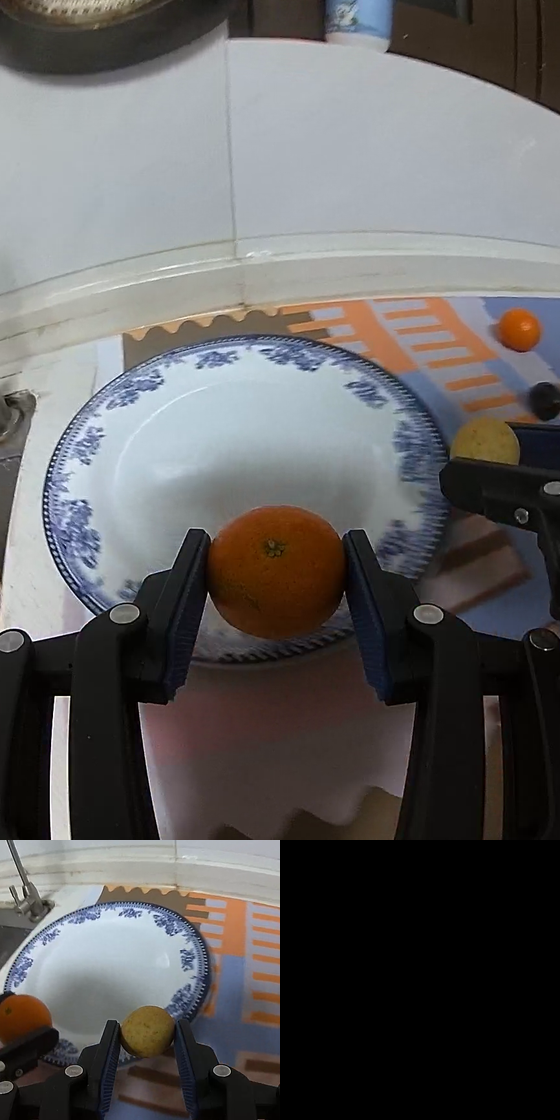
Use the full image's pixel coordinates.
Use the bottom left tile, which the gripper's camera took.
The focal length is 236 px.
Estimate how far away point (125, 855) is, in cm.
34.0
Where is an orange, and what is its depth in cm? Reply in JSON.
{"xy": [23, 1018], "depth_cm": 13.2}
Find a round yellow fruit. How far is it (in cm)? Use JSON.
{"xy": [147, 1035], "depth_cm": 10.6}
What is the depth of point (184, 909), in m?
0.299
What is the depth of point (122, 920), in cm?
28.7
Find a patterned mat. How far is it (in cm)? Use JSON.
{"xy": [276, 968], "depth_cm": 22.0}
